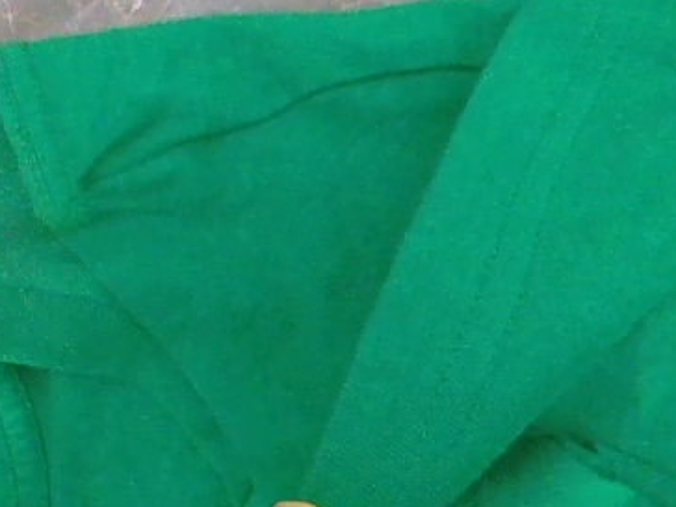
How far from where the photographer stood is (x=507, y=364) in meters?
0.158

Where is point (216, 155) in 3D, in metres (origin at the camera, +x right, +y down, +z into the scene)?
(-0.033, -0.026, 0.196)

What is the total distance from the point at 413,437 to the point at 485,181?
0.058 metres

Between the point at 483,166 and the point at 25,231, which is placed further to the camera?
the point at 25,231

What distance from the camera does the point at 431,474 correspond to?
149 millimetres

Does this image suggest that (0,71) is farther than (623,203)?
Yes

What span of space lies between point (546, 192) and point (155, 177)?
0.324 ft

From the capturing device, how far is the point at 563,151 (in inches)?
6.65

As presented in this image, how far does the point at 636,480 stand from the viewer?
0.592 ft

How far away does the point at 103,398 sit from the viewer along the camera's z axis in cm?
18.5

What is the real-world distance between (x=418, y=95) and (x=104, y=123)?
84 mm

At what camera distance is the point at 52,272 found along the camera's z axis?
18.6cm

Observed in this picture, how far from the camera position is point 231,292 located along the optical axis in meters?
0.189

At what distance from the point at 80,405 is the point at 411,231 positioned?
0.097m

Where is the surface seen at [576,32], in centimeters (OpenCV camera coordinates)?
(5.5, -5.1, 17.7)

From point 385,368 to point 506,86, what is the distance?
7.1cm

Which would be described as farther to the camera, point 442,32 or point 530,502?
point 442,32

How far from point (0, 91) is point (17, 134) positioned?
0.045ft

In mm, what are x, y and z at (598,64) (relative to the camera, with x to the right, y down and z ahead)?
(59, -43, 175)

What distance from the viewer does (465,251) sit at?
0.161 metres

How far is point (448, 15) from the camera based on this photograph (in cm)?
20.1
